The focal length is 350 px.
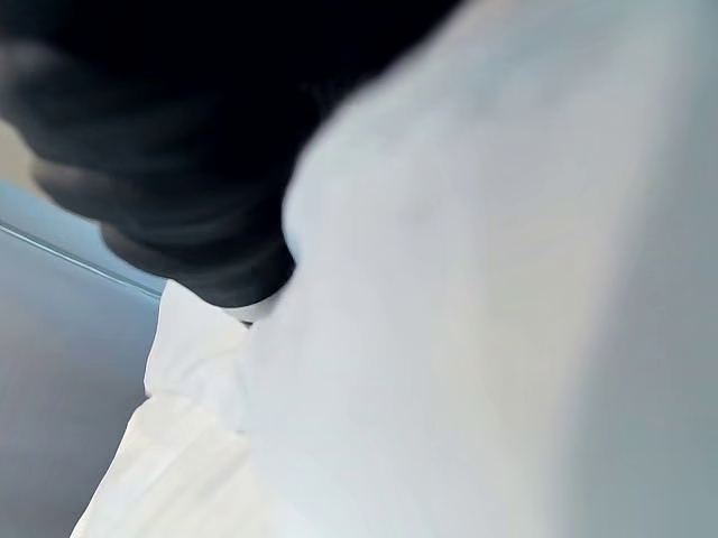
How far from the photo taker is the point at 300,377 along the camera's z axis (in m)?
0.07

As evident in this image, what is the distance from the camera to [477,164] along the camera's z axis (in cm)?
6.2

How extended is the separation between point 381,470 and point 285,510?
2.3cm

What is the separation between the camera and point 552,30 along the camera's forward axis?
0.06 meters

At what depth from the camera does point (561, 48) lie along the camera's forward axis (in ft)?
0.20

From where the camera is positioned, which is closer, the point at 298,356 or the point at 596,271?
the point at 596,271

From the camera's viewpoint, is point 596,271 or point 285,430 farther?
point 285,430

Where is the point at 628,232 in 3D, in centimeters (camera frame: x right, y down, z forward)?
(6.2, -1.2, 7.7)

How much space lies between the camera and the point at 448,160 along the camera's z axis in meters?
0.07

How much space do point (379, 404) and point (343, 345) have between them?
1.3 cm

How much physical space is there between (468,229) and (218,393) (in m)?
0.07

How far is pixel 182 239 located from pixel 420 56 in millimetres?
56

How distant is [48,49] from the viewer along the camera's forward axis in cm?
4.2

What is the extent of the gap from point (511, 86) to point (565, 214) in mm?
25

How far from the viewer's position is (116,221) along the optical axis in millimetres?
66

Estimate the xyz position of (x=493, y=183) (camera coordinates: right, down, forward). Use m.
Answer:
(0.026, -0.018, 0.061)

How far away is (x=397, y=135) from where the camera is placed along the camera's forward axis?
69 mm

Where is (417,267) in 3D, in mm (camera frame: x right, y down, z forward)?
(14, -3, 64)

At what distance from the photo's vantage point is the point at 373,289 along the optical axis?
0.223 feet

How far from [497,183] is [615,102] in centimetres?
2.0
